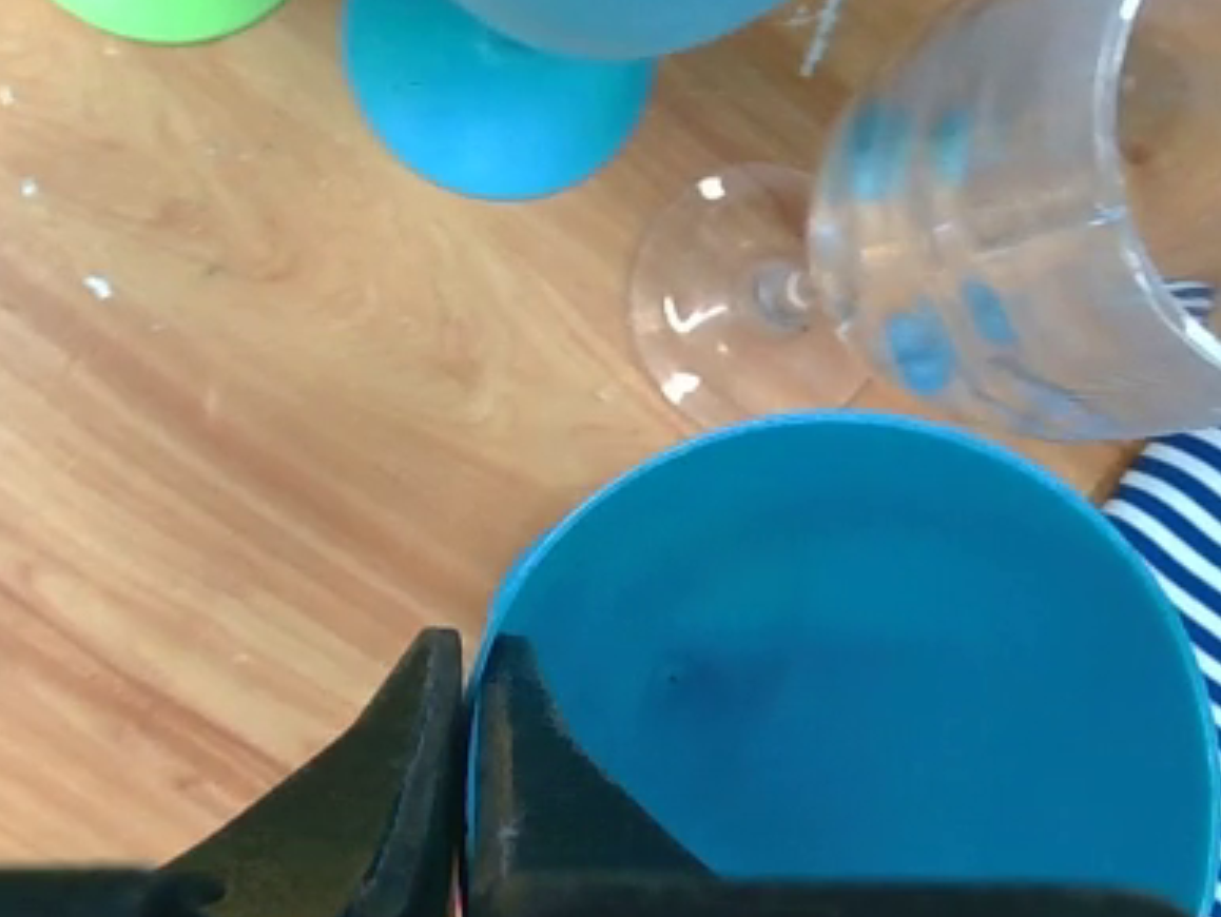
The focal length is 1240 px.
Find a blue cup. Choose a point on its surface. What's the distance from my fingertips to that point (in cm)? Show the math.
Where the fingertips would meet: pixel (474, 669), depth ≈ 14.9 cm
Blue cup: pixel (858, 649), depth ≈ 16.4 cm
Forward = object depth - fingertip depth = 16.4 - 14.9 = 1.5 cm
Right of the fingertips ≈ 5.0 cm
Down from the fingertips ≈ -0.1 cm
Distance = sqrt(forward^2 + right^2 + down^2) = sqrt(1.5^2 + 5.0^2 + (-0.1)^2) = 5.2 cm
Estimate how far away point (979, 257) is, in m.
0.15
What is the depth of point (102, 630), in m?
0.28
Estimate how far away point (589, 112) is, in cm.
29.6
